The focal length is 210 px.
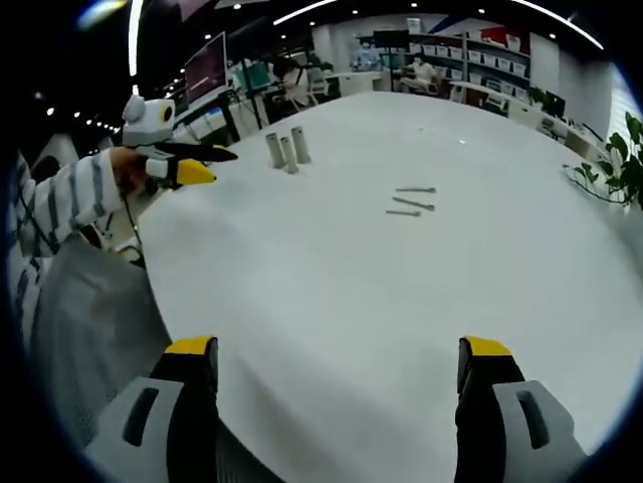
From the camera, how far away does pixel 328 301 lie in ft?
0.569

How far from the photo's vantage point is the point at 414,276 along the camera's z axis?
176 millimetres

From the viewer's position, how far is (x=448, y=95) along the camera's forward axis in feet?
10.343

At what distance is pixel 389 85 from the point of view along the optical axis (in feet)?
9.459

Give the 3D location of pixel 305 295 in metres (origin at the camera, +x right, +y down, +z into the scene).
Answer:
(-0.023, 0.042, 0.180)

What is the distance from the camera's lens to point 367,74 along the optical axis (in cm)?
259.1

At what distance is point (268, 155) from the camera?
0.415 m

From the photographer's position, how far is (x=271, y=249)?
22.3 cm

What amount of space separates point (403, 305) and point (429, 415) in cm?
9.1

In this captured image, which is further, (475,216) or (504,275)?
(475,216)

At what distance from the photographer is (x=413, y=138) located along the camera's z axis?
0.377m

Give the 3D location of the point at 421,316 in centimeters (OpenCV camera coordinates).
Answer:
(7.0, 5.5, 15.0)

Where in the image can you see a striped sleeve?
(60, 206)

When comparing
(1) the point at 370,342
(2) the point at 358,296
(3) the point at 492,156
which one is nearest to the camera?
(1) the point at 370,342

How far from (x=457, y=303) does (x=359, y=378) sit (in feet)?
0.324

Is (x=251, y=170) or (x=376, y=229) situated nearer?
(x=376, y=229)

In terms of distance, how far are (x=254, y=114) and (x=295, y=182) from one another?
74.26 inches

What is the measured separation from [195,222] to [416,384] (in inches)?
13.97
